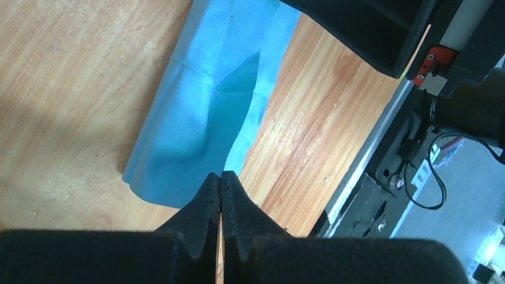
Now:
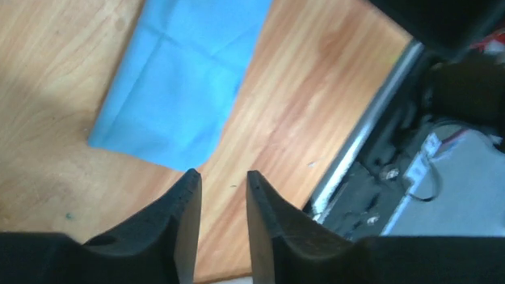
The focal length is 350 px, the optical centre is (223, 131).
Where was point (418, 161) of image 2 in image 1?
[421, 168]
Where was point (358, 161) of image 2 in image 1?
[366, 172]
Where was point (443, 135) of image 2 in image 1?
[442, 143]
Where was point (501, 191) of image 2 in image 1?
[495, 190]
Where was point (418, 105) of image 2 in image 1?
[424, 118]
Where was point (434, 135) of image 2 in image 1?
[435, 144]
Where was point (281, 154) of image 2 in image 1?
[300, 171]
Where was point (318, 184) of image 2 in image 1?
[332, 196]
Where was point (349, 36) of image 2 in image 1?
hidden
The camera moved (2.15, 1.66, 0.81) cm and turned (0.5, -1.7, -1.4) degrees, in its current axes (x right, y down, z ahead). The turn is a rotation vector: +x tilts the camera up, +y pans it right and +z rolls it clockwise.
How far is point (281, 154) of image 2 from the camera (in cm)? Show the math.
In image 1: (300, 171)
Lens distortion: small
Without the rotation = (300, 171) rotated by (-0.5, 1.7, 1.4) degrees = (310, 176)
Shift in x = 310 - 281 = 29 px
Pixels from centre = 310 - 223 = 87 px
Depth = (focal length * move right - pixels from centre * move ahead) / shift = (350 * 2.15 - 87 * 0.81) / 29 = (752.5 - 70.47) / 29 = 682.03 / 29 = 23.5 cm
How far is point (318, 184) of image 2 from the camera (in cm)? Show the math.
In image 1: (332, 196)
Lens distortion: small
Without the rotation = (332, 196) rotated by (-0.5, 1.7, 1.4) degrees = (342, 203)
Shift in x = 342 - 318 = 24 px
Pixels from centre = 342 - 223 = 119 px
Depth = (focal length * move right - pixels from centre * move ahead) / shift = (350 * 2.15 - 119 * 0.81) / 24 = (752.5 - 96.39) / 24 = 656.11 / 24 = 27.3 cm
